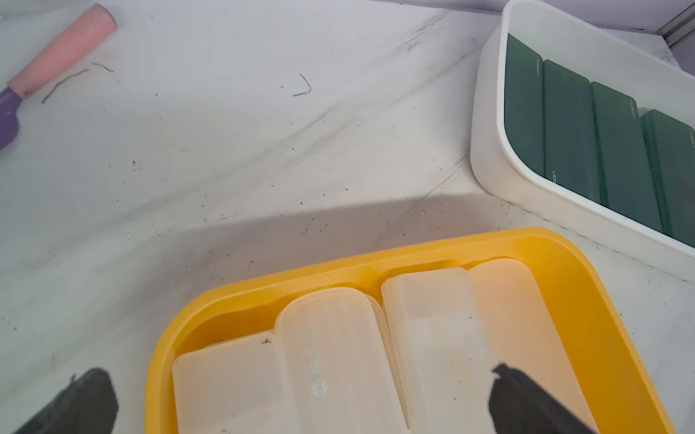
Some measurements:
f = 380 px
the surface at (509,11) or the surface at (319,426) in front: the surface at (319,426)
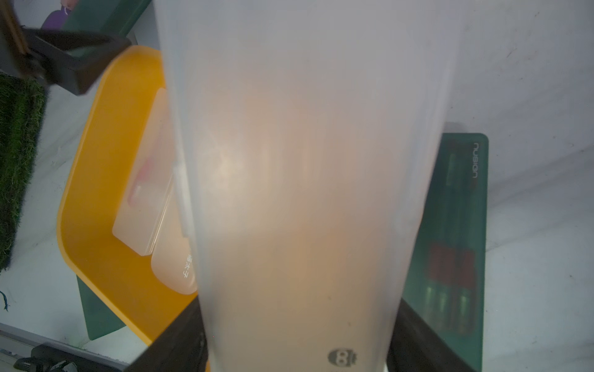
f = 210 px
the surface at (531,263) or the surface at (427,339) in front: the surface at (427,339)
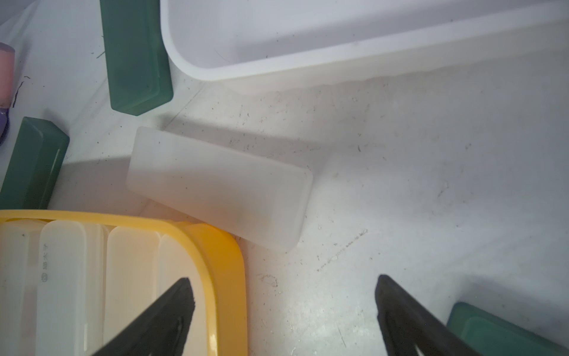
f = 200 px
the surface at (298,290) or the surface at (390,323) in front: the surface at (390,323)
